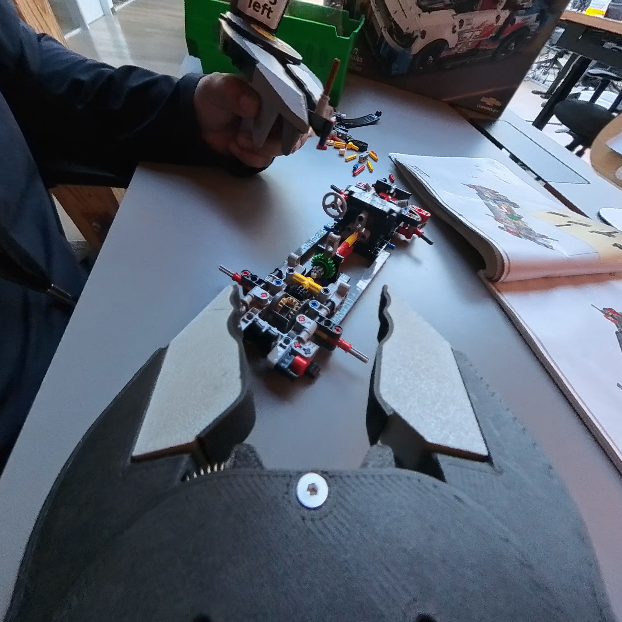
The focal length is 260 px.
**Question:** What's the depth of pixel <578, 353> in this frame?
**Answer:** It's about 8.6 inches away.

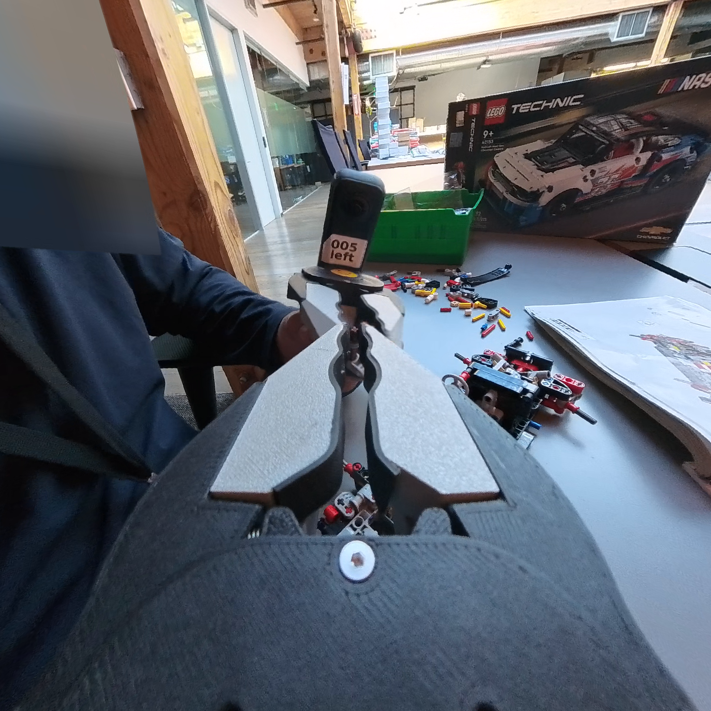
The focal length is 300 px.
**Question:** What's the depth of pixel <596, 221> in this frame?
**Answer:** It's about 23.7 inches away.

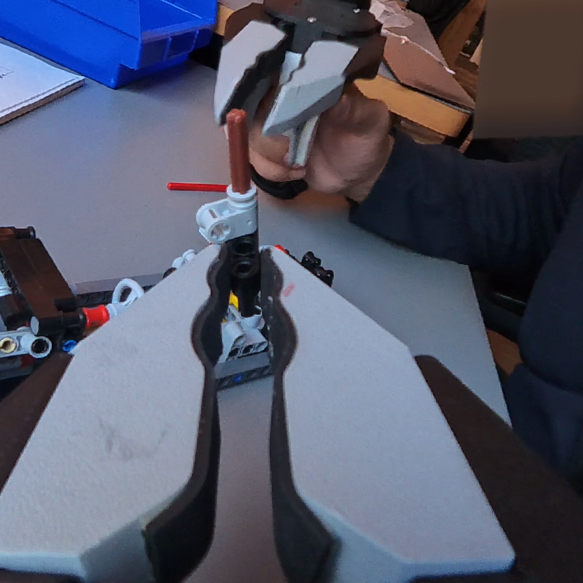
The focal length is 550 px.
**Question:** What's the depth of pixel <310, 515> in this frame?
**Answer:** It's about 2.7 inches away.

